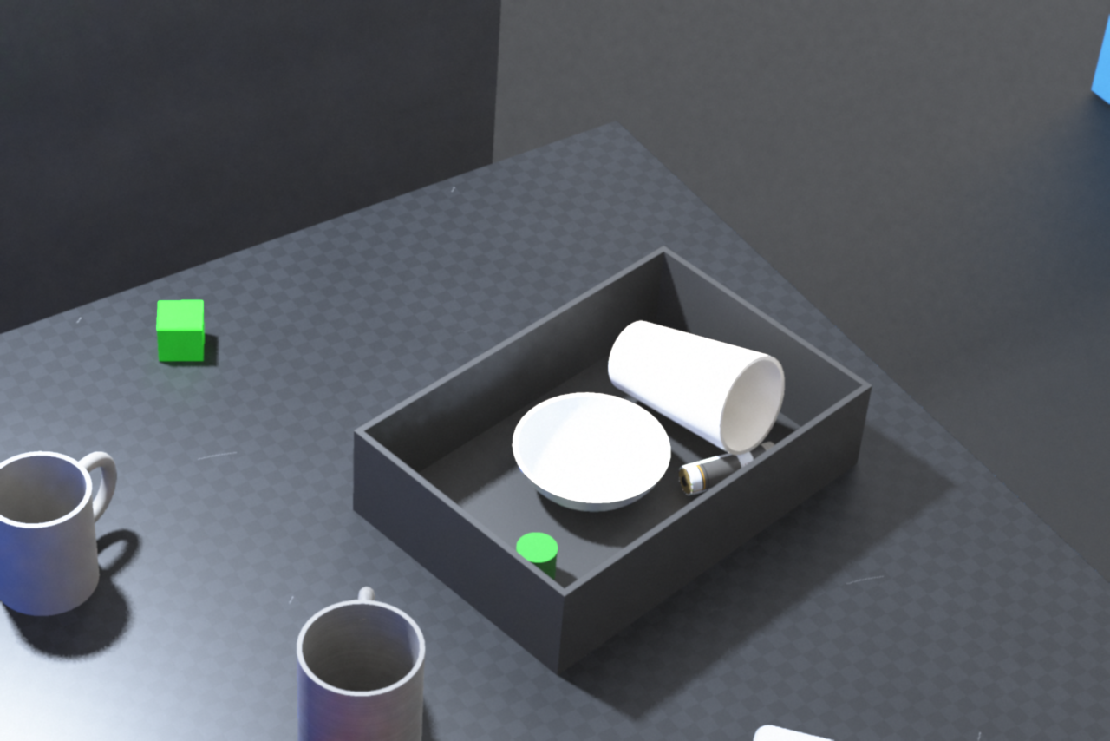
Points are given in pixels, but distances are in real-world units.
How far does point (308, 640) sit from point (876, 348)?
5.606 ft

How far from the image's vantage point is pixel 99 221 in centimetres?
212.6

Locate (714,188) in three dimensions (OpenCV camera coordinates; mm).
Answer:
(210, -240, 3385)

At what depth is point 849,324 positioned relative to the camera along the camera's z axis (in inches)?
125.86

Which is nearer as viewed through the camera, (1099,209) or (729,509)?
(729,509)

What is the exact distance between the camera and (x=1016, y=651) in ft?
5.565

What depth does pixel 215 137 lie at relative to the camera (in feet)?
7.027

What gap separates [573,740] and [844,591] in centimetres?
23.0

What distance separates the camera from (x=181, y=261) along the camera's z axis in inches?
86.85

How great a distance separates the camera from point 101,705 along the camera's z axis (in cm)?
161.5

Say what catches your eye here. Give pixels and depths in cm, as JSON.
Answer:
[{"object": "mug", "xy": [57, 548], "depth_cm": 163.2}, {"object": "cup", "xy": [700, 383], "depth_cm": 175.9}]

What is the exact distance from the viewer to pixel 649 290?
1881mm

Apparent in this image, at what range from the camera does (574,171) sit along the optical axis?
2.054 m

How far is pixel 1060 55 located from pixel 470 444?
2076 millimetres

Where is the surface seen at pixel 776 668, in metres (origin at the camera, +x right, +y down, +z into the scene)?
(0.145, 0.195, 1.672)

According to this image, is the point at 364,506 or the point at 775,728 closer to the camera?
the point at 775,728

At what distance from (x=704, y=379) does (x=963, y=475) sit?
0.209 meters

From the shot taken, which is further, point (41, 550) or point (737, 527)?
point (737, 527)
